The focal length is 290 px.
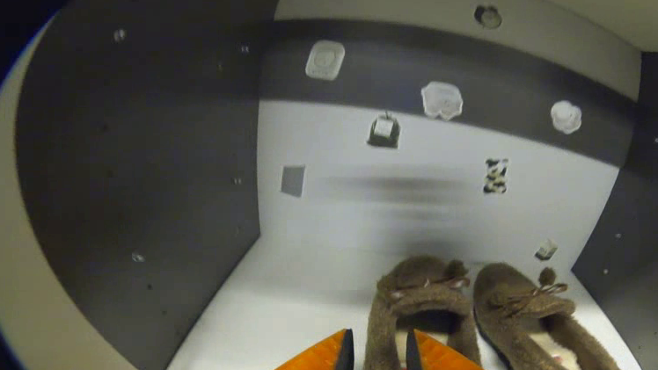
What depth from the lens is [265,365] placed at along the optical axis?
17.4cm

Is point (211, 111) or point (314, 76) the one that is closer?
point (211, 111)

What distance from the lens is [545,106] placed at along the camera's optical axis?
0.23m

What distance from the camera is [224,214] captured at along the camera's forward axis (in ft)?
0.88

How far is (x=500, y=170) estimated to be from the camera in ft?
0.90

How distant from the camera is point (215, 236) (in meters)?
0.25

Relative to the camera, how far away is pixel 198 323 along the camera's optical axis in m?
0.21

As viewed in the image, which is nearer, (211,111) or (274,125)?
(211,111)

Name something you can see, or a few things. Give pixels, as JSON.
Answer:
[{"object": "shoe cabinet", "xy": [139, 160]}]

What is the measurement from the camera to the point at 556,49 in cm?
20.5

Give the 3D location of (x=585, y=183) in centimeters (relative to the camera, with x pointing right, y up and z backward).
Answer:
(31.6, 1.4, -24.6)

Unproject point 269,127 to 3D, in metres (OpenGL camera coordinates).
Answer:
(-0.069, 0.074, -0.313)

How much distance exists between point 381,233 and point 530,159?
207 millimetres

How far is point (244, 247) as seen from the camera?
317mm

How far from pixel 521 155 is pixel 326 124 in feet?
0.72

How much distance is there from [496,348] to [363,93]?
30.7 centimetres

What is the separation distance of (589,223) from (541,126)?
0.596 feet
